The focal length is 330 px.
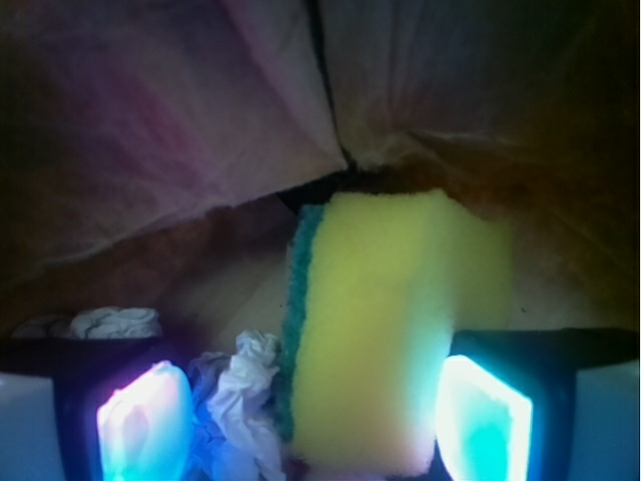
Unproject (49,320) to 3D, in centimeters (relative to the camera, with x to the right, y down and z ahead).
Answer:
(-6.2, 1.8, 7.6)

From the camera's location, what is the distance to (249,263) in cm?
10.2

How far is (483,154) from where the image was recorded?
0.06 metres

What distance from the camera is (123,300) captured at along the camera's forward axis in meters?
0.09

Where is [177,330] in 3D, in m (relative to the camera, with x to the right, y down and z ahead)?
(-0.036, 0.024, 0.094)

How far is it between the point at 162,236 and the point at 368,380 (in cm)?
6.4

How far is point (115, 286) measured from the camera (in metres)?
0.09

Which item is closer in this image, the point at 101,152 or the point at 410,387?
the point at 101,152

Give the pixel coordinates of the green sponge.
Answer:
(371,331)

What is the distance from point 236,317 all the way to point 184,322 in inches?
0.59

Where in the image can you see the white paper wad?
(240, 401)

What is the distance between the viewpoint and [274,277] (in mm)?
100

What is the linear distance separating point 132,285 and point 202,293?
0.76 inches

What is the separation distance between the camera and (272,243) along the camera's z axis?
0.342 feet

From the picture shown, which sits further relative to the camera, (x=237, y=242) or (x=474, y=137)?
(x=237, y=242)

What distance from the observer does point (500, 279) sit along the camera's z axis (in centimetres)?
8.7

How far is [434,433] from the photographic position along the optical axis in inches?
2.83

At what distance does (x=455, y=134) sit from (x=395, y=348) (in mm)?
45

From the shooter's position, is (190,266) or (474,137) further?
(190,266)
